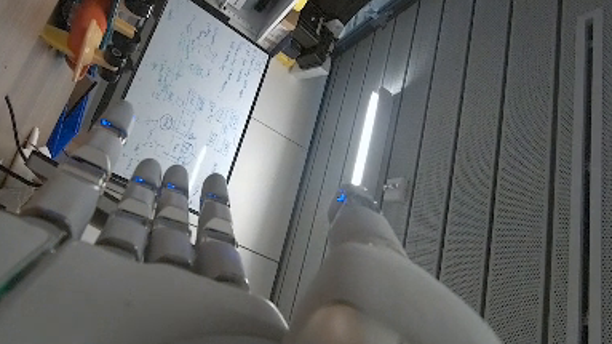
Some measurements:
direct distance the spot at 313,143–the spot at 595,290 (metres) = 1.74
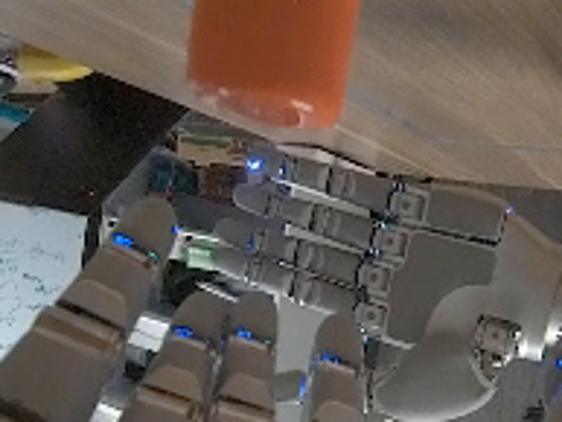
direct distance the spot at 487,277–the spot at 359,82 (metres) = 0.21
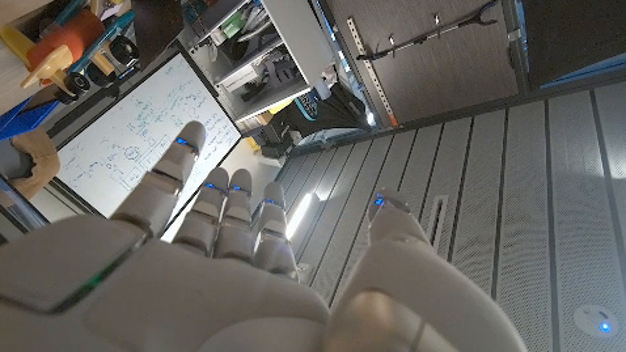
direct distance the spot at 396,96–the spot at 278,41 (metres) = 0.91
